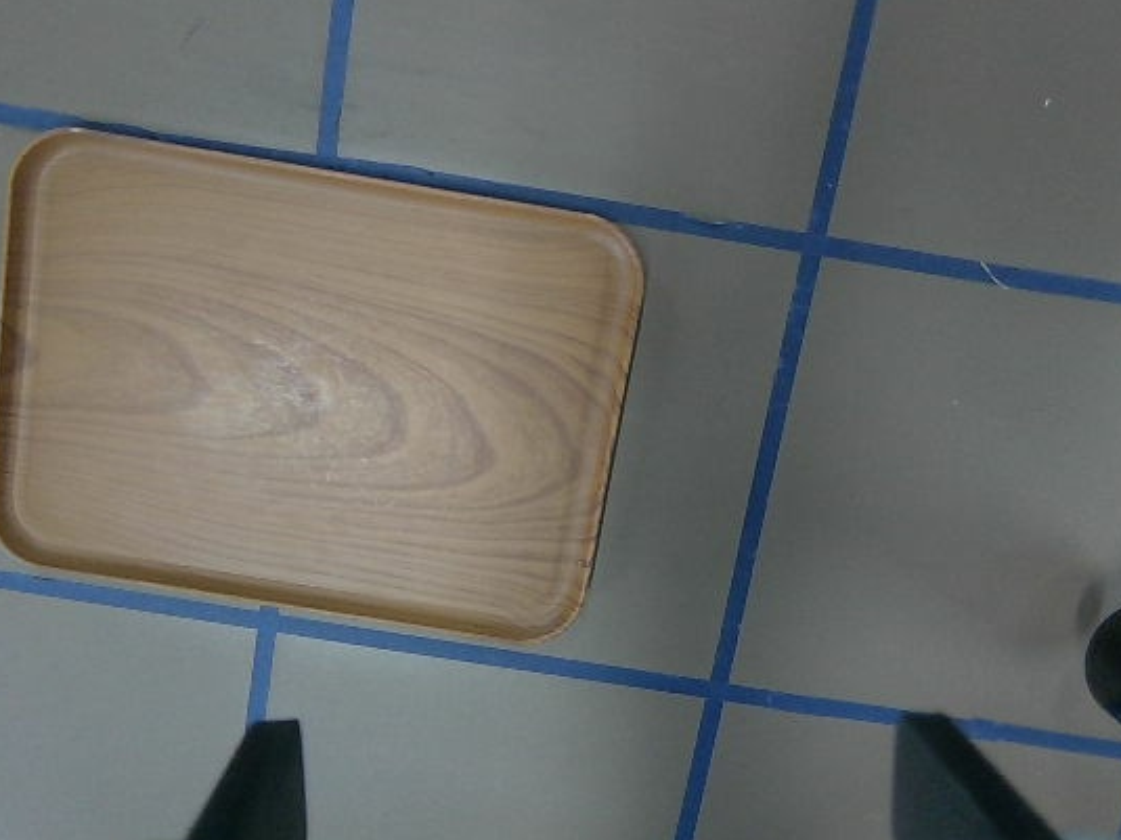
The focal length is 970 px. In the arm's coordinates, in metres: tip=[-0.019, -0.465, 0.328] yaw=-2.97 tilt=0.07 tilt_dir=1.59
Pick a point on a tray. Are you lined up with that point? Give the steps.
Tray: at (294, 384)
Spot straight below the gripper: (548, 391)
Error right in the picture ≈ -0.129 m
Error up in the picture ≈ 0.004 m
Picture right, in the arm's axes = (cos(yaw), sin(yaw)) = (cos(-2.97), sin(-2.97)) = (-0.985, -0.171)
Picture up, in the arm's axes = (-sin(yaw), cos(yaw)) = (0.171, -0.985)
Move = error right · picture right + error up · picture up = -0.129 · (-0.985, -0.171) + 0.004 · (0.171, -0.985) = (0.128, 0.018) m
Goal = tip + move = (-0.019, -0.465) + (0.128, 0.018) = (0.109, -0.447) m
Length of the move = √(0.128² + 0.018²) = 0.129 m
Lined up (within 0.02 m)? 0.129 ≥ 0.02, so no
